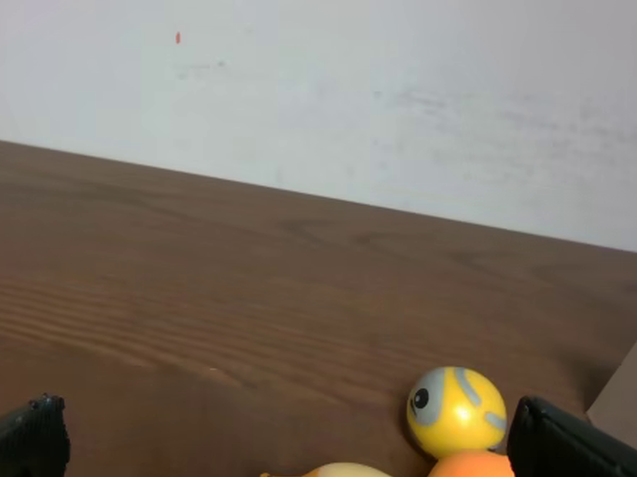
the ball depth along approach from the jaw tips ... 130 millimeters
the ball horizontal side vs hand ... right
